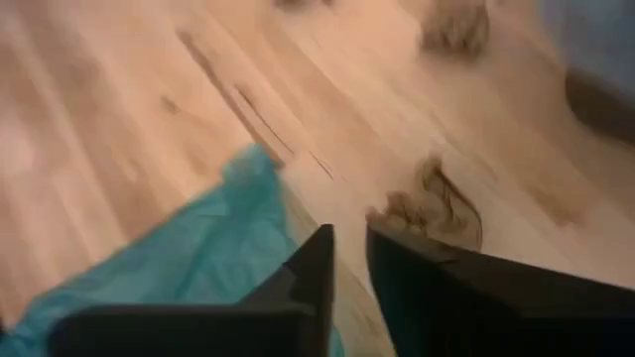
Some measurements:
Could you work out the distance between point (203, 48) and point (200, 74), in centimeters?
2.9
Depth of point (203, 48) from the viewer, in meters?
0.329
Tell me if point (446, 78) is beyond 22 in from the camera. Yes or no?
No.
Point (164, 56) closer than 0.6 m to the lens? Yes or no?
Yes.
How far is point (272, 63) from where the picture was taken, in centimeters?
30.4
